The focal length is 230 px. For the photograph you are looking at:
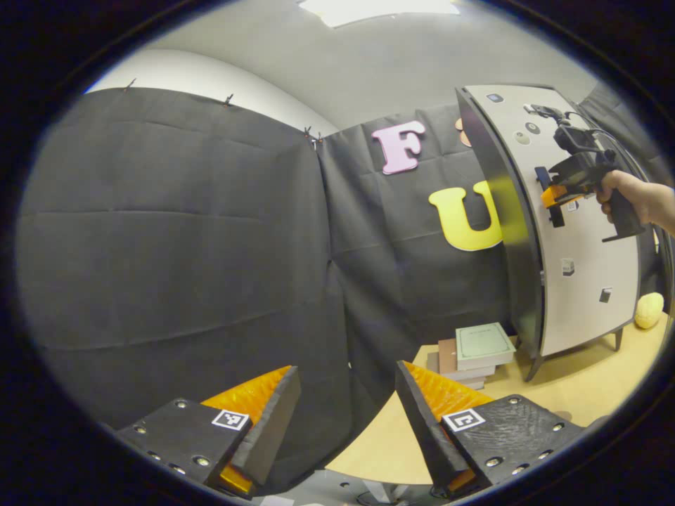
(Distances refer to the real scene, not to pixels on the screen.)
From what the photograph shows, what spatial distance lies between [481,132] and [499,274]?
26.42 inches

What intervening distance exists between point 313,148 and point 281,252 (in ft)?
3.063

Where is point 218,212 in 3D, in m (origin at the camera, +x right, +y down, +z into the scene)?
(-0.430, -0.165, 0.716)

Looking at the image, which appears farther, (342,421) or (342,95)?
(342,95)

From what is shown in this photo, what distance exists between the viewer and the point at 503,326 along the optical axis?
0.768 m

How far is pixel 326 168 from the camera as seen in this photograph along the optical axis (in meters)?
1.273

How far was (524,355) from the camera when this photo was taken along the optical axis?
21.24 inches

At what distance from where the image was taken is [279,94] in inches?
73.34

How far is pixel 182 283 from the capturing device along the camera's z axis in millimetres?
556

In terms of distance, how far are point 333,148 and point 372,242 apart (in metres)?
0.759

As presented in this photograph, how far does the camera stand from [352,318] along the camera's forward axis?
1101 millimetres

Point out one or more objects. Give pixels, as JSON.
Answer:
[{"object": "table", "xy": [574, 383]}]

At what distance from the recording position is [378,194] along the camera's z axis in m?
1.099

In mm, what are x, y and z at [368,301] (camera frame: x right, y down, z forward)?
(154, 271, 1080)

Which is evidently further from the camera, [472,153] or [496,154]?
[472,153]

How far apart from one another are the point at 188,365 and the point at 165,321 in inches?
6.41

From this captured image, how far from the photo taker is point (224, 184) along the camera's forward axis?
762 mm

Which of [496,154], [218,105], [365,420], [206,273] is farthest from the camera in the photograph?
[365,420]
